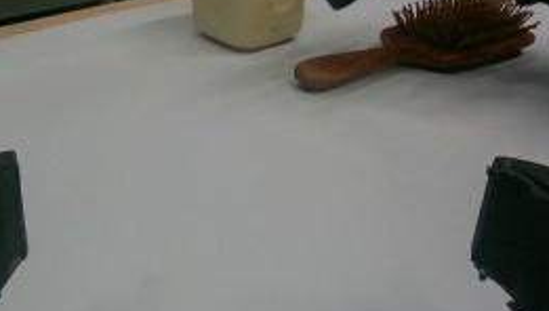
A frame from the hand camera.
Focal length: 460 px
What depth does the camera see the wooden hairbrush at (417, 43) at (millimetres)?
Roughly 393 mm

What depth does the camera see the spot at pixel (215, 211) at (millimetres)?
Roughly 219 mm

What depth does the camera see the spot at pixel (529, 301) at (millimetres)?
Roughly 86 mm

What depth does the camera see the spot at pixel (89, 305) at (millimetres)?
Roughly 165 mm

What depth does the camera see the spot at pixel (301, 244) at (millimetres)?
Roughly 207 mm

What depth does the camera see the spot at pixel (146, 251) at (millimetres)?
Roughly 192 mm

